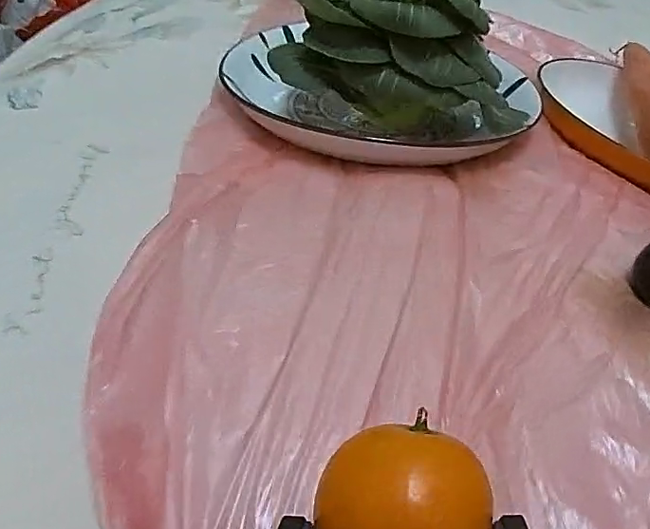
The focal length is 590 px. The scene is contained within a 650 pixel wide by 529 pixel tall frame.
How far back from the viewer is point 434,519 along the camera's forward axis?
0.097 m

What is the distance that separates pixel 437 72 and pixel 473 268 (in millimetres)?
103

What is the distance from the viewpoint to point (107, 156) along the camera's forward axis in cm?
28.9

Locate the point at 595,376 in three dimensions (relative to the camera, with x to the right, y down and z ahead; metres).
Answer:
(0.098, 0.038, 0.192)

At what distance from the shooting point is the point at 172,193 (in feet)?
0.851

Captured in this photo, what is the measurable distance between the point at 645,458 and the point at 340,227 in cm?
14.8

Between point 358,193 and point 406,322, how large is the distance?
0.285ft

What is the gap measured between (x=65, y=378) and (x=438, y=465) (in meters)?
0.139

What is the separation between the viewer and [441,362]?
187mm

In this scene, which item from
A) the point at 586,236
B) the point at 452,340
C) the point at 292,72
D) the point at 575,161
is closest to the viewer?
the point at 452,340

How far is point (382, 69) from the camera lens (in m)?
0.272

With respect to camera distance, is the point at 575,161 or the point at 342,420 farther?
the point at 575,161

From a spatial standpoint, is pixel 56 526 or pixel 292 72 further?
pixel 292 72

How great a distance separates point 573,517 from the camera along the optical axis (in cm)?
15.0

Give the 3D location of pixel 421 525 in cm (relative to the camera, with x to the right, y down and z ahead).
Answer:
(1.7, 4.7, 9.6)

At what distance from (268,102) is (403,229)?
11.3cm

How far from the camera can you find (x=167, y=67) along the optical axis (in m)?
0.374

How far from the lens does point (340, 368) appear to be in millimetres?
181

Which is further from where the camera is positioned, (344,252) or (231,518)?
(344,252)

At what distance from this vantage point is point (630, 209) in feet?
0.931

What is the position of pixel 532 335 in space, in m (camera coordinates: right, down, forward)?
(0.076, 0.025, 0.202)

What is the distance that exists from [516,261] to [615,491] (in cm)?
10.7

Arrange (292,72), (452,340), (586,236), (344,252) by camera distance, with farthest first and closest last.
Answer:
1. (292,72)
2. (586,236)
3. (344,252)
4. (452,340)
